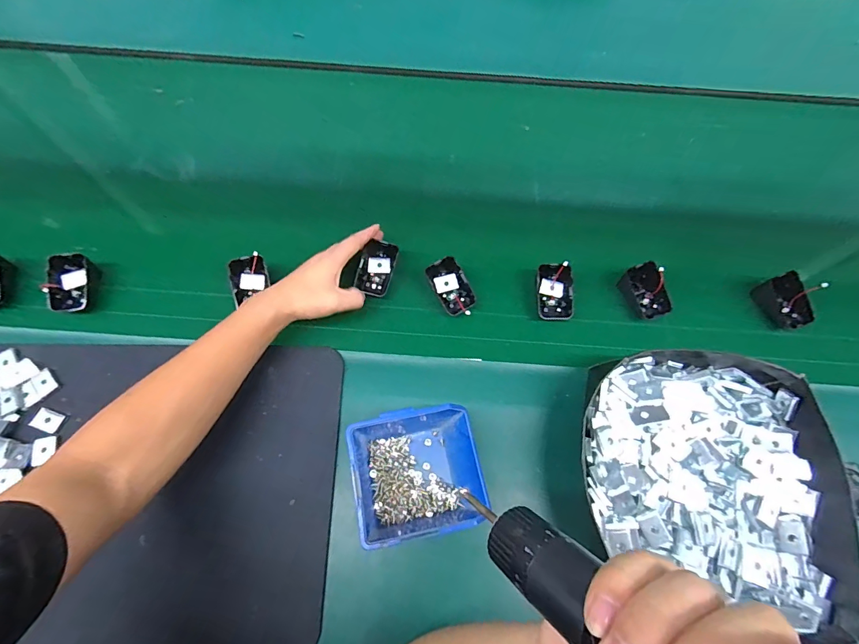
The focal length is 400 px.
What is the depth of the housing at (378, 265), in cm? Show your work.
Edges: (383, 241), (367, 296)
Real size ≈ 7.2 cm
Apparent size = sqrt((383 - 367)^2 + (296 - 241)^2) = 57 px
Distance = focal length * real size / apparent size = 400 * 7.2 / 57 = 50.5 cm
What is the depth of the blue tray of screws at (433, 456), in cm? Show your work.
Edges: (352, 486), (478, 459)
Real size ≈ 12.9 cm
Apparent size = sqrt((478 - 352)^2 + (486 - 459)^2) = 129 px
Distance = focal length * real size / apparent size = 400 * 12.9 / 129 = 40.0 cm
